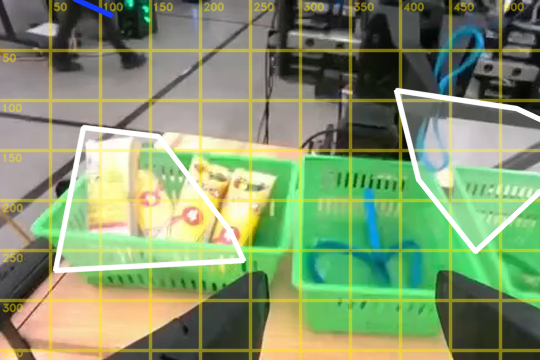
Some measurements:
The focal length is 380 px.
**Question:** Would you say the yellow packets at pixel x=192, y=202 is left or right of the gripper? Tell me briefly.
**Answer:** Looks like left.

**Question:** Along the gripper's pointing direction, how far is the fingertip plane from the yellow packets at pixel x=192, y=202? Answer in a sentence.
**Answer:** That'd be 15.6 centimeters.

